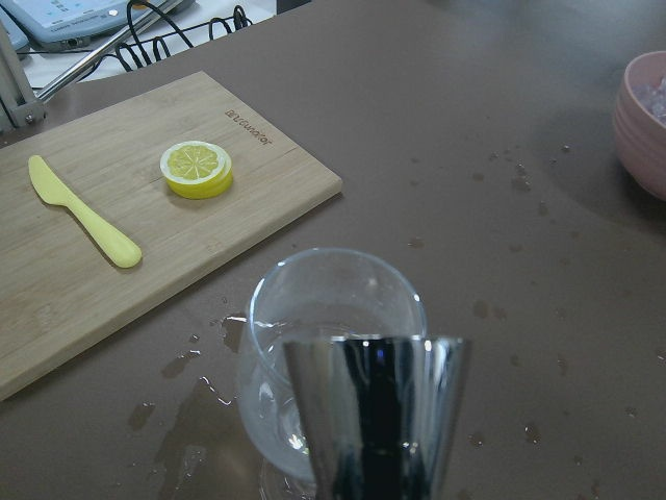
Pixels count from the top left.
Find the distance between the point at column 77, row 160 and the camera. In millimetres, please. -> about 459 mm
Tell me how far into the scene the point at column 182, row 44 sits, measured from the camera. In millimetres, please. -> about 766 mm
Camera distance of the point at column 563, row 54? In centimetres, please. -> about 69.5 cm
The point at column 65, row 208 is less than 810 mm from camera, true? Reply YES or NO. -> YES
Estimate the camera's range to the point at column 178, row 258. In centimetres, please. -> about 39.7 cm
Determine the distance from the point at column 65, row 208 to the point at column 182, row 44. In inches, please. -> about 17.8 in
